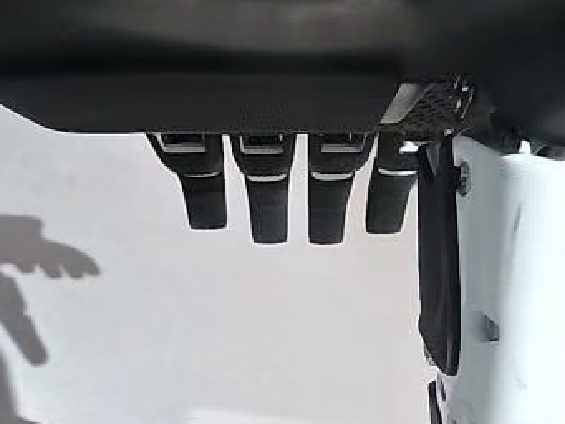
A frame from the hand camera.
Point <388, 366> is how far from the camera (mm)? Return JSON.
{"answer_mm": 892}
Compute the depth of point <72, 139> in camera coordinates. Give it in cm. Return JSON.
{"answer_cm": 67.2}
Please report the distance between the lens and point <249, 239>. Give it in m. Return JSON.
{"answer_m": 0.787}
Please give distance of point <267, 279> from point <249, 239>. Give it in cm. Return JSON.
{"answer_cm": 6.5}
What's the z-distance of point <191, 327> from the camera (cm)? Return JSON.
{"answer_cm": 70.6}
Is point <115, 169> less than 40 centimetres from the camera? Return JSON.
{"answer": false}
